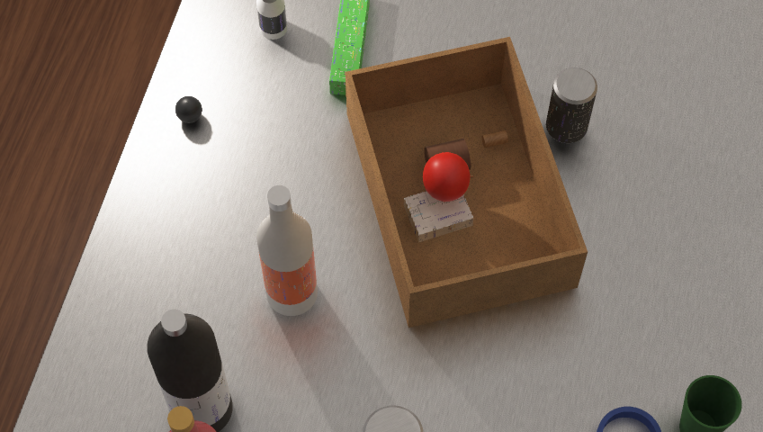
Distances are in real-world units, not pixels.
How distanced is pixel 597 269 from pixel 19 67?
1527 millimetres

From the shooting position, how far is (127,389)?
2.039 meters

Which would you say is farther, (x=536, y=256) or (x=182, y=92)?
(x=182, y=92)

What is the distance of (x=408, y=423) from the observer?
6.487 ft

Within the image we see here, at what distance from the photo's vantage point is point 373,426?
1975 mm

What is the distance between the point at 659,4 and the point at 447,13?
1.156ft

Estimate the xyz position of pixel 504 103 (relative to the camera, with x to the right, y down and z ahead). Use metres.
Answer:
(0.195, -0.178, 2.259)

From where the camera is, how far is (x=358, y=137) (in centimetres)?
216.7

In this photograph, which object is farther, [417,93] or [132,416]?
[417,93]

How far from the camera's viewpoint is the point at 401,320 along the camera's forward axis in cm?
208.8

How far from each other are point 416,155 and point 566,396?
44.9cm

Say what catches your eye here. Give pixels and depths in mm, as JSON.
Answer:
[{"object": "can", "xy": [570, 104], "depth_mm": 2127}, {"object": "cup", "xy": [710, 405], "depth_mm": 1997}]

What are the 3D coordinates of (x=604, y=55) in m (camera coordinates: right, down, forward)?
(0.361, -0.260, 2.306)

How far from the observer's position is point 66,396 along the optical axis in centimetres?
203.3

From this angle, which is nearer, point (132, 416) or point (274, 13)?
point (132, 416)

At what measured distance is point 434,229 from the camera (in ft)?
6.975

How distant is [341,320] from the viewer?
2088 mm

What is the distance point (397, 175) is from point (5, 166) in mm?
1124
